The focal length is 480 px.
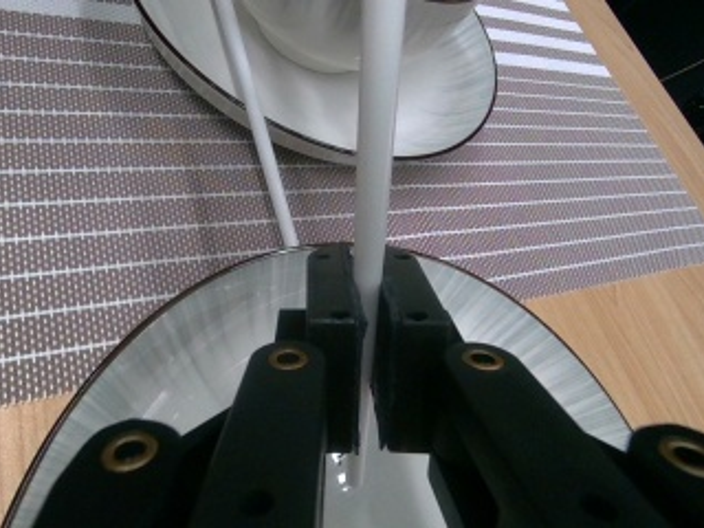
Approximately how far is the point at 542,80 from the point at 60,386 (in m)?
0.327

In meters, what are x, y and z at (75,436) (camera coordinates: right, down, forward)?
(-0.049, 0.031, 0.080)

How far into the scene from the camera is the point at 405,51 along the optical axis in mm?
187

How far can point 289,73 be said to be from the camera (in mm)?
215

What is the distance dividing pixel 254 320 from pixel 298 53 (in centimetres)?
12.4

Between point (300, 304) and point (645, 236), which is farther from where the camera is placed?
point (645, 236)

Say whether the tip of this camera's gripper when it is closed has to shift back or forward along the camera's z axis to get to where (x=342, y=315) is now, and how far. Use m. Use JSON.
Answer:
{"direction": "back", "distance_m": 0.035}

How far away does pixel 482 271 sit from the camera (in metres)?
0.223

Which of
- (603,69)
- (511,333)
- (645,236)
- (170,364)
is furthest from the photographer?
(603,69)

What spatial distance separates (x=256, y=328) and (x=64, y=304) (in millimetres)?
65

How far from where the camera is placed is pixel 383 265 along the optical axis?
9.6cm

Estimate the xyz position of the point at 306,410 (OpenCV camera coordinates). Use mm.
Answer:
(-6, 18, 60)

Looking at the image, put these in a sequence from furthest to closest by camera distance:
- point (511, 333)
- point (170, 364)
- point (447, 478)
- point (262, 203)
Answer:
point (262, 203)
point (511, 333)
point (170, 364)
point (447, 478)

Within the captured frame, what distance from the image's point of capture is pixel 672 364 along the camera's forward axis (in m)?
0.254

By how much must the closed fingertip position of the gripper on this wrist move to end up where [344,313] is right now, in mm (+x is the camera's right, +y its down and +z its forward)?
(0, 2, -35)

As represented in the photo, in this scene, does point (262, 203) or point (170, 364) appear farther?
point (262, 203)

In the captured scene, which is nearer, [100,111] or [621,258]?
[100,111]

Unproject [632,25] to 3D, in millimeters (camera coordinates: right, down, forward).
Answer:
(667, -572, 1200)

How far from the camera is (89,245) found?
0.490 ft

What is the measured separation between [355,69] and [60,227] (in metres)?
0.128

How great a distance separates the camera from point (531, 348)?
163 mm

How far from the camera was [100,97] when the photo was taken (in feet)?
0.574

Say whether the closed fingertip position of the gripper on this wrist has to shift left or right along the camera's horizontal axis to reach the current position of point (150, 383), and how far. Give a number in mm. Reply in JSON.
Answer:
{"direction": "left", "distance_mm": 47}

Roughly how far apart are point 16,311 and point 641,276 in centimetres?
29.5

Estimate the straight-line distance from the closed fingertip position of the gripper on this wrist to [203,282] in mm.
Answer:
36

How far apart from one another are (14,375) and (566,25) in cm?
42.3

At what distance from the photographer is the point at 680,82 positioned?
120.3 cm
